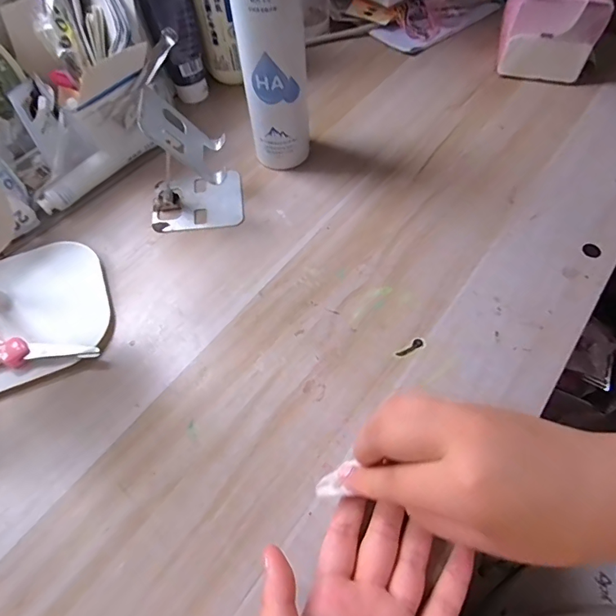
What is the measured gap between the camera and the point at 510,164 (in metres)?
0.443

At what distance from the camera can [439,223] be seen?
0.407 metres

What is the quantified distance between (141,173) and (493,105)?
0.406 metres

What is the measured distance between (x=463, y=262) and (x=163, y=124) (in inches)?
11.31

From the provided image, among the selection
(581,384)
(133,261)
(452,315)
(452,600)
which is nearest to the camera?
(452,600)

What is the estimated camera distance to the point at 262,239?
407 mm

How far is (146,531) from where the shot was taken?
28.2cm

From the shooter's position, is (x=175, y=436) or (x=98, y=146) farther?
(x=98, y=146)

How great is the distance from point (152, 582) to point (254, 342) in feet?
0.574

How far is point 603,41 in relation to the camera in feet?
1.825

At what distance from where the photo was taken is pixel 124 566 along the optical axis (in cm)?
27.0

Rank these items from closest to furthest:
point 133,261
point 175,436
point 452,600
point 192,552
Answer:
1. point 452,600
2. point 192,552
3. point 175,436
4. point 133,261

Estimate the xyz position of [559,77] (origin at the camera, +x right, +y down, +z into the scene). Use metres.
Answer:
(0.299, -0.273, 0.504)

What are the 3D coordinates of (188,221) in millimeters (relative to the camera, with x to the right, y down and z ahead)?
(-118, -86, 420)

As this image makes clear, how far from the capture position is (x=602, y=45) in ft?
1.832

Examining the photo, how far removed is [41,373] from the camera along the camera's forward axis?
1.112 feet

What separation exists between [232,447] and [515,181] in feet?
1.218

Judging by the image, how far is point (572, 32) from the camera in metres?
0.472

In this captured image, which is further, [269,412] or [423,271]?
[423,271]

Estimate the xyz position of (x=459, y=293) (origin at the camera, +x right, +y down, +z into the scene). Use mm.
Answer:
(132, -12, 369)

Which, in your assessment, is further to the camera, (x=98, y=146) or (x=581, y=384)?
(x=581, y=384)

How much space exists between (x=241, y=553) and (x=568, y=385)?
28.75 inches

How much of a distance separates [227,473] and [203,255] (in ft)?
0.648
